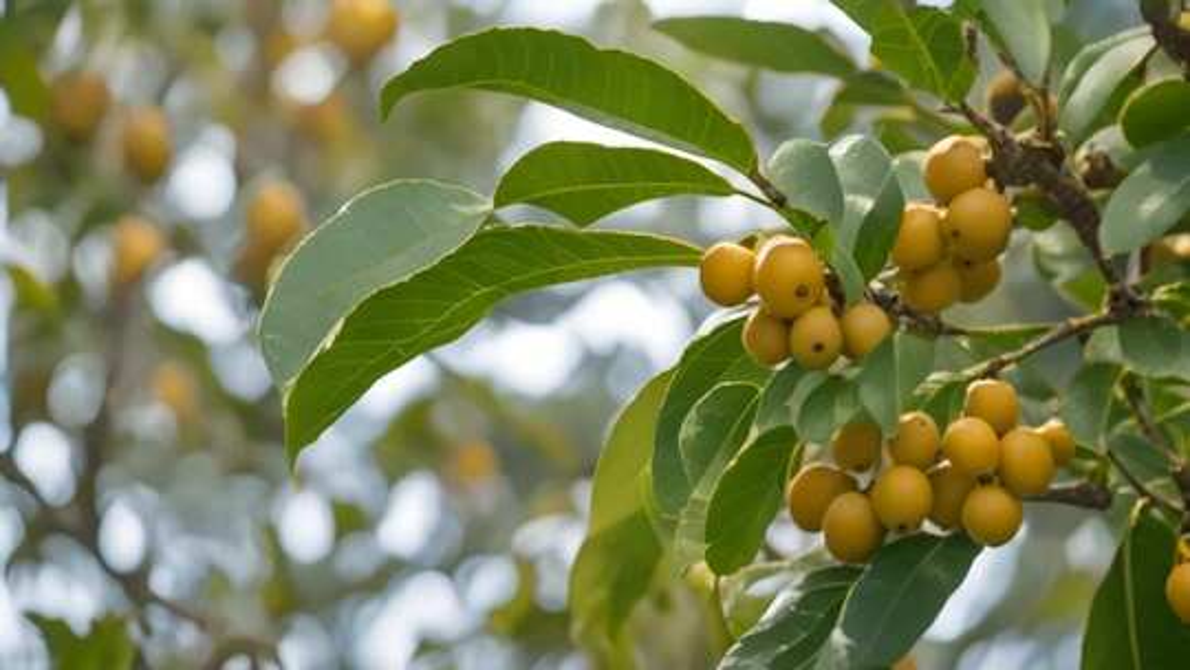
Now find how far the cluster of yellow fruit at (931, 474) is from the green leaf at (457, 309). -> Straight line: 15.7 centimetres.
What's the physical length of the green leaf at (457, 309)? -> Looks like 13.5 centimetres.
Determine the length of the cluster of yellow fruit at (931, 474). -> It measures roughly 9.0 centimetres.
